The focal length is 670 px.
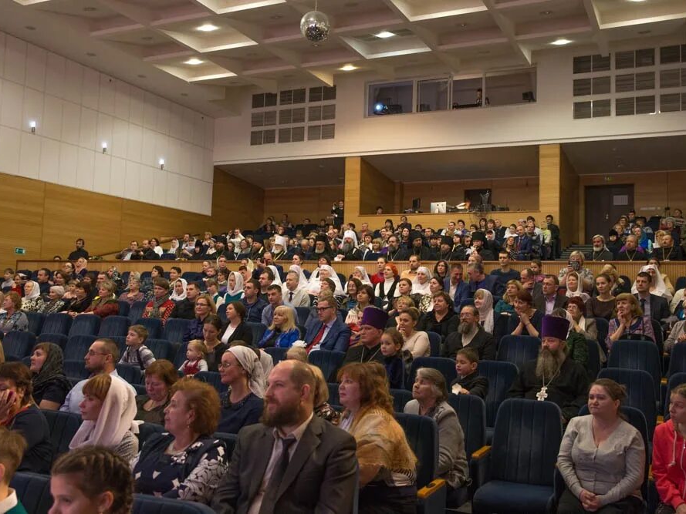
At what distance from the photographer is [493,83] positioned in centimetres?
1473

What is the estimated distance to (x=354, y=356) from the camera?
4.68m

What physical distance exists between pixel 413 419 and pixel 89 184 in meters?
13.0

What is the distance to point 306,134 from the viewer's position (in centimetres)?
1641

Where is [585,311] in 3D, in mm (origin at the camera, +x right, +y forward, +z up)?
(2069, 5689, -468)

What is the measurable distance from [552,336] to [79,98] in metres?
12.7

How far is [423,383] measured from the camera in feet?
11.1

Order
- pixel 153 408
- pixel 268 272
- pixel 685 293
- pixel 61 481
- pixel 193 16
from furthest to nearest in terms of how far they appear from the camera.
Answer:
pixel 193 16 > pixel 268 272 > pixel 685 293 > pixel 153 408 > pixel 61 481

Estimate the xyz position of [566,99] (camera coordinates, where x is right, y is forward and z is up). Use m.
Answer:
(4.67, 13.91, 3.30)

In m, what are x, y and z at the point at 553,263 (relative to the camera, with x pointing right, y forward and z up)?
(3.08, 9.76, -0.09)

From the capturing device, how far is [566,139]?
13895mm

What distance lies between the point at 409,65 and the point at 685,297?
9.93 m

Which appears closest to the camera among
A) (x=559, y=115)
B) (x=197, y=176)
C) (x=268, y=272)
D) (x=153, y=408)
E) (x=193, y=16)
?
(x=153, y=408)

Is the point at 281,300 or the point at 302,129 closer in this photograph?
the point at 281,300

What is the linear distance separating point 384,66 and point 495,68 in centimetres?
235

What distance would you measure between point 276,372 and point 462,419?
180cm

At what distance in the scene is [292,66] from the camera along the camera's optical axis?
13915 millimetres

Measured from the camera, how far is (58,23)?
12248mm

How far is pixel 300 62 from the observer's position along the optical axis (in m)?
13.9

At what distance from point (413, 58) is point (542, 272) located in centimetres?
589

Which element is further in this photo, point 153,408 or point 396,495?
point 153,408

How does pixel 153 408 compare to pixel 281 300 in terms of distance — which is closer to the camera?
pixel 153 408

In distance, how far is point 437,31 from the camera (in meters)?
12.6
